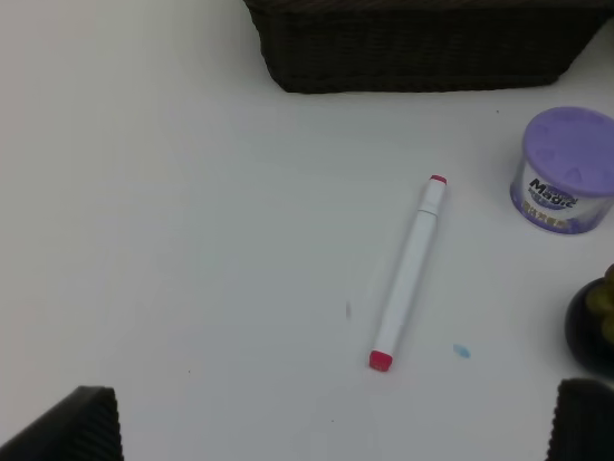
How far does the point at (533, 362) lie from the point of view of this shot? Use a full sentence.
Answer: The point at (533, 362) appears at a camera distance of 518 mm.
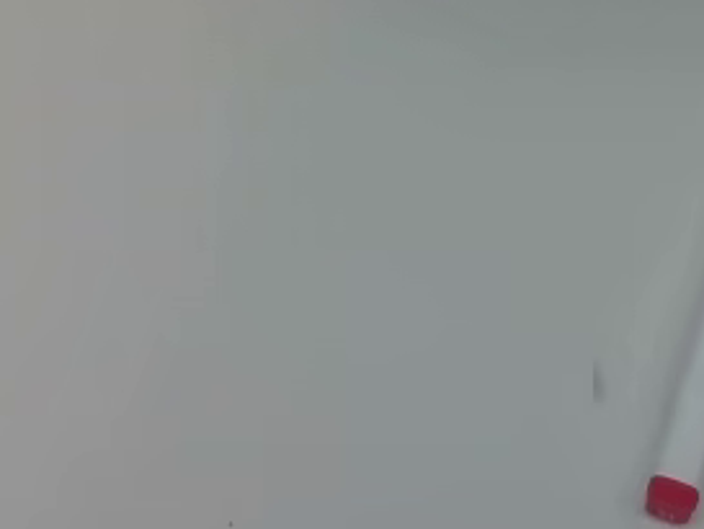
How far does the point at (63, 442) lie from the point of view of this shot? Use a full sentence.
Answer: The point at (63, 442) appears at a camera distance of 534 mm.
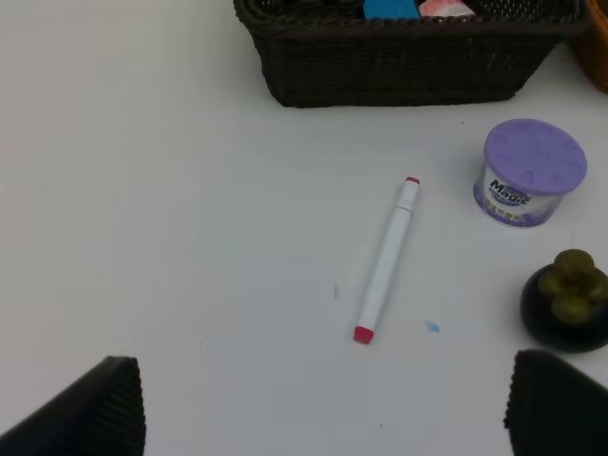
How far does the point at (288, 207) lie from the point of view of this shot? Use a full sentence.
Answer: The point at (288, 207) appears at a camera distance of 483 mm.
